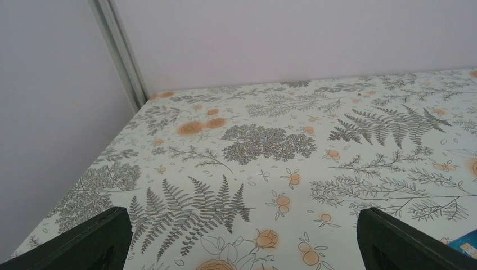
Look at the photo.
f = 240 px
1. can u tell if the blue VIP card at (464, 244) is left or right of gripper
Right
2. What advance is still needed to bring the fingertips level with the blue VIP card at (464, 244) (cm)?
~6.4 cm
